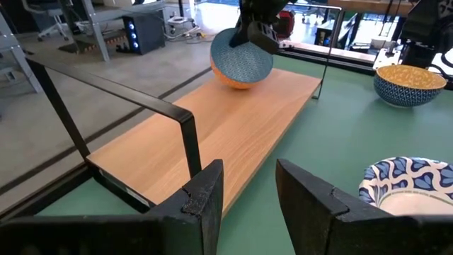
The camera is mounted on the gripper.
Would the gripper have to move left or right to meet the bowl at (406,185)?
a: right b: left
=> a
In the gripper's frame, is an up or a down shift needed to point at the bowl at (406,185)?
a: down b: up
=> a
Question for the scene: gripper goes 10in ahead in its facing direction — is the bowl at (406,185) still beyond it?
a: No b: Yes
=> a
